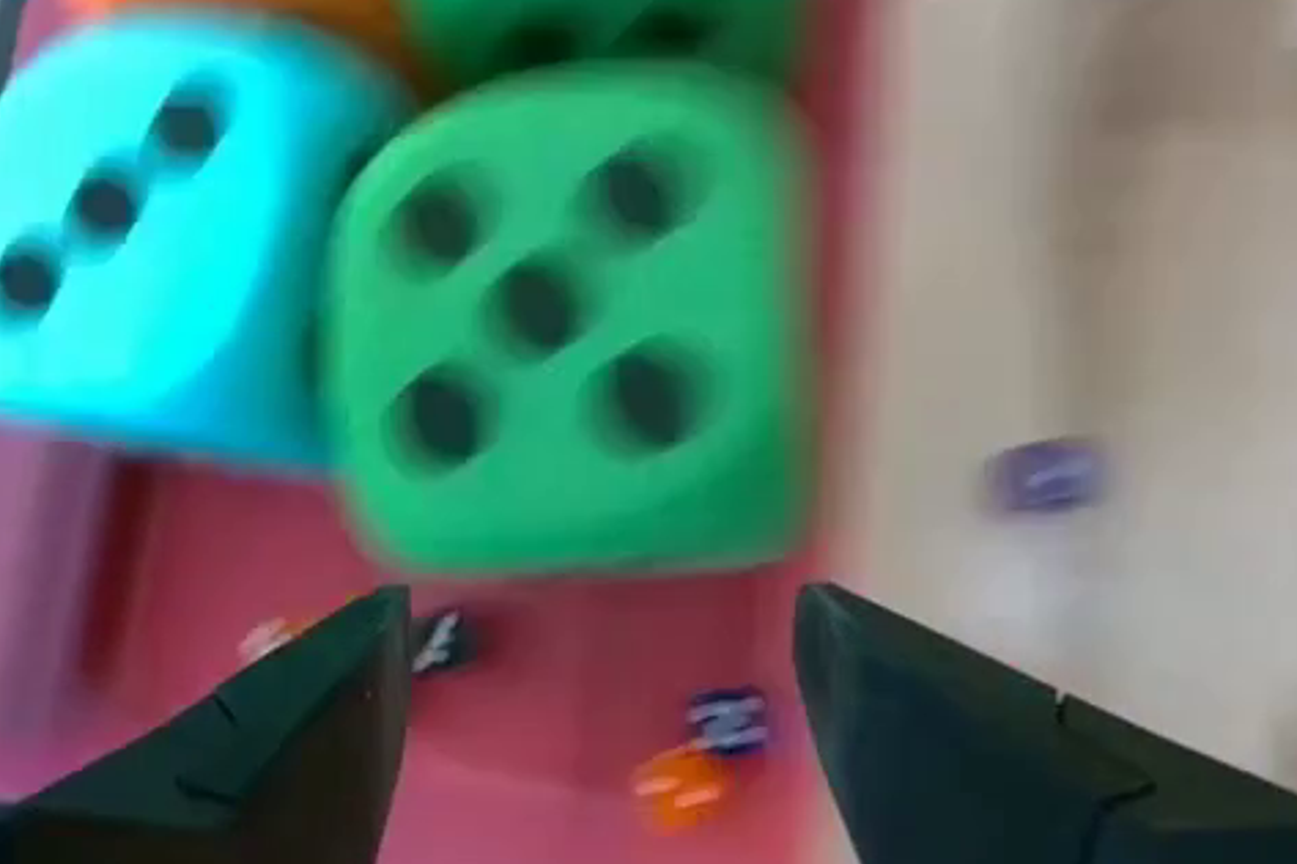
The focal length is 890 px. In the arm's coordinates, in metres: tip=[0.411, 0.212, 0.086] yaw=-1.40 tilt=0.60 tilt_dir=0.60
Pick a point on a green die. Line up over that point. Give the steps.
Green die: pixel (571, 393)
Where the gripper would land: (694, 621)
Offset right in the image ≈ -0.008 m
Offset up in the image ≈ 0.033 m
Image right, in the arm's axes = (cos(yaw), sin(yaw)) = (cos(-1.40), sin(-1.40)) = (0.170, -0.985)
Image up, in the arm's axes = (-sin(yaw), cos(yaw)) = (0.985, 0.170)
Move = offset right × image right + offset up × image up = -0.008 × (0.170, -0.985) + 0.033 × (0.985, 0.170) = (0.031, 0.013) m
New position = tip + move = (0.411, 0.212) + (0.031, 0.013) = (0.442, 0.225) m
Length of the move = √(0.031² + 0.013²) = 0.034 m
Lined up before moving (within 0.02 m)? 0.034 ≥ 0.02, so no
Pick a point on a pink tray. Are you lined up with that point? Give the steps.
Pink tray: pixel (91, 574)
Where the gripper would land: (694, 621)
Offset right in the image ≈ -0.150 m
Offset up in the image ≈ 0.013 m
Image right, in the arm's axes = (cos(yaw), sin(yaw)) = (cos(-1.40), sin(-1.40)) = (0.170, -0.985)
Image up, in the arm's axes = (-sin(yaw), cos(yaw)) = (0.985, 0.170)
Move = offset right × image right + offset up × image up = -0.150 × (0.170, -0.985) + 0.013 × (0.985, 0.170) = (-0.013, 0.150) m
New position = tip + move = (0.411, 0.212) + (-0.013, 0.150) = (0.398, 0.362) m
Length of the move = √((-0.013)² + 0.150²) = 0.151 m
Lined up (within 0.02 m)? 0.151 ≥ 0.02, so no
